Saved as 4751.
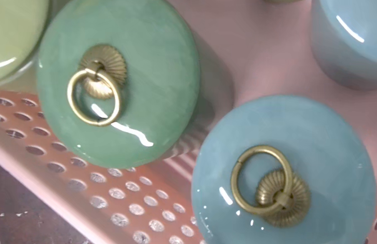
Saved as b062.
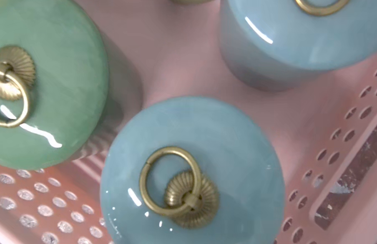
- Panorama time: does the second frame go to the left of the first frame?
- no
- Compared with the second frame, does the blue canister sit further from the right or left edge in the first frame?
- left
